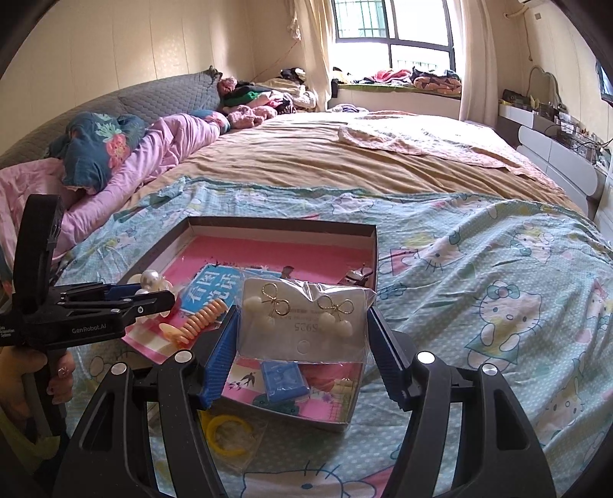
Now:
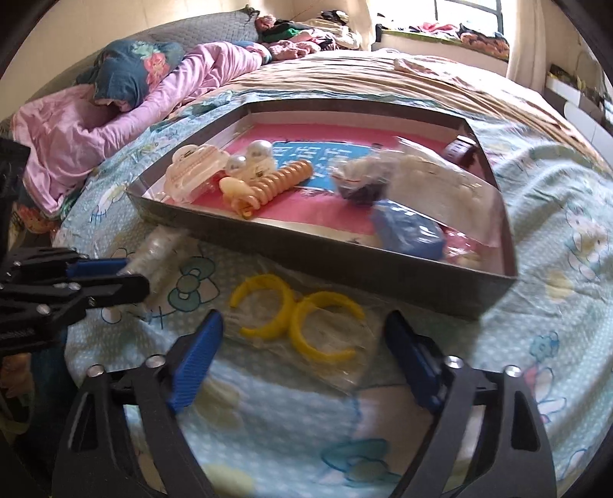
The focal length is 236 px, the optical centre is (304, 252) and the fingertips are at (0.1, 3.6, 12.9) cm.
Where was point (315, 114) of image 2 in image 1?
[246, 231]
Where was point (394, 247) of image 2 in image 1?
[267, 390]
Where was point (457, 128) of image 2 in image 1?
[369, 235]
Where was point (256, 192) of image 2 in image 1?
[184, 332]
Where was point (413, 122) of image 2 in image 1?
[329, 235]
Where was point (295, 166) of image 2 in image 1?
[211, 306]
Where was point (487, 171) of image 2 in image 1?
[370, 303]
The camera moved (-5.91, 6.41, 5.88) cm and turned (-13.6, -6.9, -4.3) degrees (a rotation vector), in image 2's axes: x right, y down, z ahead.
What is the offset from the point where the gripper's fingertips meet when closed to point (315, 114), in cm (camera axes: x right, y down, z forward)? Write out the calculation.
In image 1: (246, 231)
Lens distortion: too large to triangulate
Depth by eye ≈ 27.1 cm
Right of the camera ≈ 1.5 cm
Down from the camera ≈ -18.1 cm
From the fingertips = (right, down, depth) - fingertips = (1.5, -18.1, 27.1) - (0.1, 3.6, 12.9) = (1.4, -21.7, 14.2) cm
Is that point where the fingertips would close? no
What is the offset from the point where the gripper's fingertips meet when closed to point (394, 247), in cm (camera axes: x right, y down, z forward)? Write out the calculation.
In image 1: (267, 390)
Lens distortion: too large to triangulate
Depth by eye ≈ 11.4 cm
Right of the camera ≈ 4.6 cm
Down from the camera ≈ -0.2 cm
From the fingertips = (right, down, depth) - fingertips = (4.6, -0.2, 11.4) - (0.1, 3.6, 12.9) = (4.5, -3.8, -1.5) cm
Is that point where the fingertips would close? no
